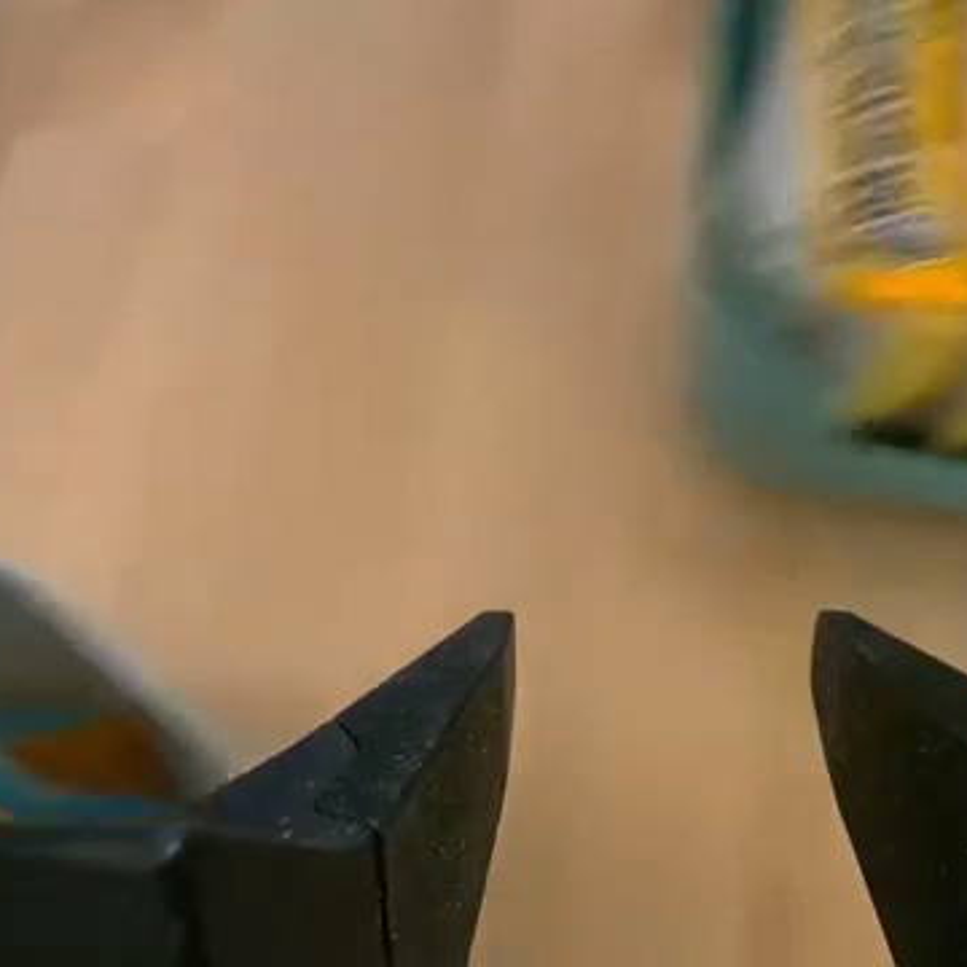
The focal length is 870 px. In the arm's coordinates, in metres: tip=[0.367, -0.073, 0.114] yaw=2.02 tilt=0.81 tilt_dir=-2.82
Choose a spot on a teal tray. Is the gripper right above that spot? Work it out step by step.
Teal tray: at (777, 439)
Spot straight below the gripper: (560, 777)
Offset right in the image: about 0.046 m
Offset up in the image: about 0.069 m
Image right, in the arm's axes = (cos(yaw), sin(yaw)) = (cos(2.02), sin(2.02)) = (-0.434, 0.901)
Image up, in the arm's axes = (-sin(yaw), cos(yaw)) = (-0.901, -0.434)
Move = offset right * image right + offset up * image up = 0.046 * (-0.434, 0.901) + 0.069 * (-0.901, -0.434) = (-0.082, 0.011) m
New position = tip + move = (0.367, -0.073) + (-0.082, 0.011) = (0.285, -0.062) m
Length of the move = sqrt((-0.082)^2 + 0.011^2) = 0.083 m
Lined up (within 0.02 m)? 0.083 >= 0.02, so no
